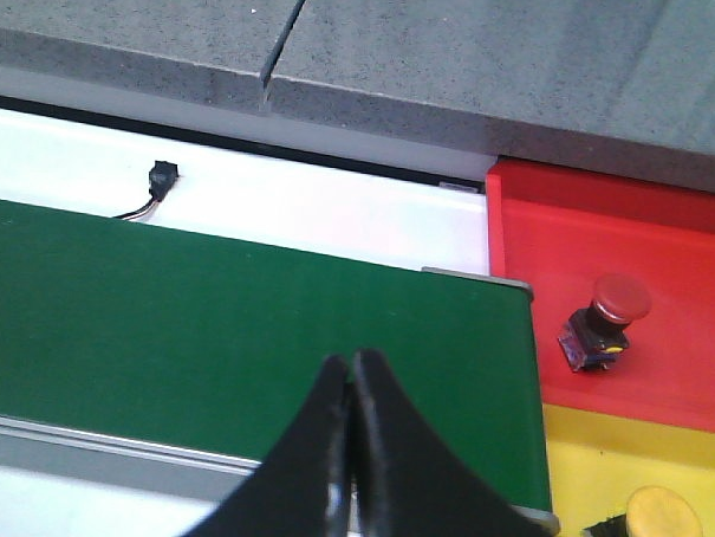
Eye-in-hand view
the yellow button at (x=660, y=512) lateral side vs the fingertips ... right
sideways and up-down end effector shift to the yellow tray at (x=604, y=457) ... 17 centimeters right, then 21 centimeters down
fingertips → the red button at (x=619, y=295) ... 34 centimeters
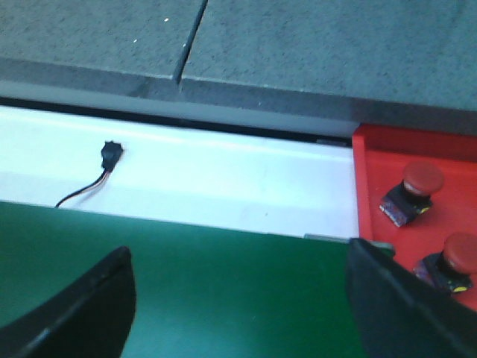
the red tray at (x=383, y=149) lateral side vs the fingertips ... right
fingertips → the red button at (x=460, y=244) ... 28 centimeters
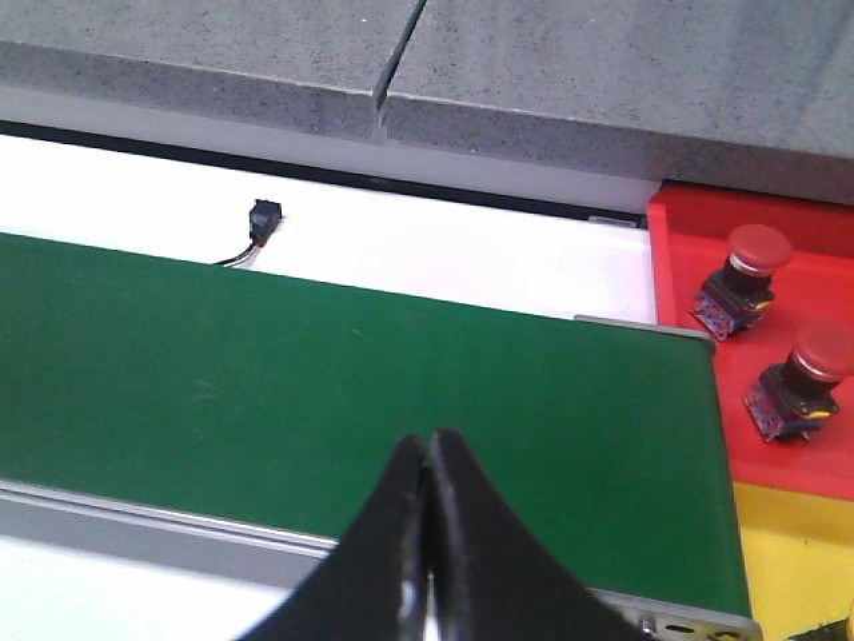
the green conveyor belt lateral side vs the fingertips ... left
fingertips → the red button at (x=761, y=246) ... 37 centimeters
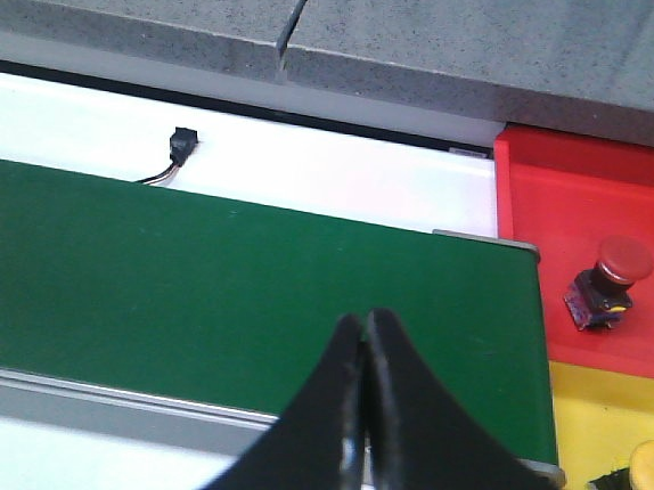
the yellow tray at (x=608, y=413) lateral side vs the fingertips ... right
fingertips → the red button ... 34 centimeters
